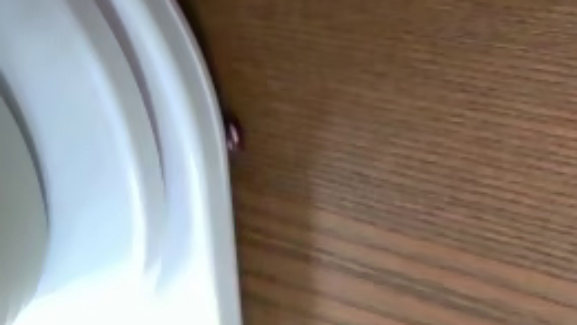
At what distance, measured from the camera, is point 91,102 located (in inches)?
6.54

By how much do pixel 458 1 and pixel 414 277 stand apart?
0.073 metres

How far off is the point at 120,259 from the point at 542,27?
4.48 inches

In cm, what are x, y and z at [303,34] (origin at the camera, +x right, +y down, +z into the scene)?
(0.4, -3.1, 17.6)

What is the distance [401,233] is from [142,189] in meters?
0.065

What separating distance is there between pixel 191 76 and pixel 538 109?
0.082 meters

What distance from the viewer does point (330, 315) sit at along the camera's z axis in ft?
0.676

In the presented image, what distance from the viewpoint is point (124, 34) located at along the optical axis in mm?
168

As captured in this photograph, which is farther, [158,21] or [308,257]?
[308,257]

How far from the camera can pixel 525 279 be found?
171 mm

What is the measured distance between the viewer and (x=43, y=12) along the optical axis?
163 millimetres

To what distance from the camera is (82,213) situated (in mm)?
180

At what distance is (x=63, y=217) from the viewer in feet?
0.600

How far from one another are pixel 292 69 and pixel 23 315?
0.103 m

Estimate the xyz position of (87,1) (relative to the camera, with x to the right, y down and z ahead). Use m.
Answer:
(-0.043, -0.035, 0.163)

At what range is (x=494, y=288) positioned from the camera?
0.176 meters

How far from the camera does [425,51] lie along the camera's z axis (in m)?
0.162

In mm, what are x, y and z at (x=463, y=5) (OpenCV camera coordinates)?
(38, -34, 154)

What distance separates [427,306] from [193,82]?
84 millimetres

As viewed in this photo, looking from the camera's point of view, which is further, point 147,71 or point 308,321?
point 308,321
